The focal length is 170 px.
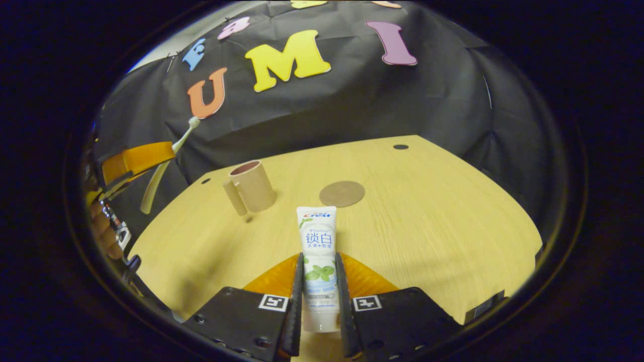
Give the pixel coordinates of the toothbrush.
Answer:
(165, 164)

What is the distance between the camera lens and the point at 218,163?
733 millimetres

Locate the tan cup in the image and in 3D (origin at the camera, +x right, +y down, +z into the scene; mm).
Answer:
(252, 185), at (-131, 0, 280)

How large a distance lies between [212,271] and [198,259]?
0.058m

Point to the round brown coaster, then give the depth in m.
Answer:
[341,193], 0.317 m

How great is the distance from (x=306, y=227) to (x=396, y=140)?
568mm

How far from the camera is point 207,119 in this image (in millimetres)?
625

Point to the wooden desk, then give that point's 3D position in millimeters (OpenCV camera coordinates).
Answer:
[428,220], at (159, 61, 202)

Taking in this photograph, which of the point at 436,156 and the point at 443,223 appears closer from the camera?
the point at 443,223

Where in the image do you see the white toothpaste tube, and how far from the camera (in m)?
(317, 251), 0.130 m

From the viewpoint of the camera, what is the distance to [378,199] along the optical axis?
277mm

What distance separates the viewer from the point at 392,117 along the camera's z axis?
54.5 cm

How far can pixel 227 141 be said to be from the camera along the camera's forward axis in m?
0.665

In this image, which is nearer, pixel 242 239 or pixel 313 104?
pixel 242 239

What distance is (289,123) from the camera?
2.046 ft

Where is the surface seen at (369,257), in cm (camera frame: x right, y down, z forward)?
(5.7, 10.2, 17.8)

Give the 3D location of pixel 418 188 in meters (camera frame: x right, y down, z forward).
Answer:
(0.185, 0.007, 0.276)

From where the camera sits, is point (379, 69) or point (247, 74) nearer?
point (379, 69)

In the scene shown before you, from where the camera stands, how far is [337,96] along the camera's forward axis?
0.539 meters

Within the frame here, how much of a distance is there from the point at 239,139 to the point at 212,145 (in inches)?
7.90

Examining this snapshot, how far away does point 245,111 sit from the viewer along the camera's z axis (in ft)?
1.973

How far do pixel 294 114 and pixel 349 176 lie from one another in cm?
42.4
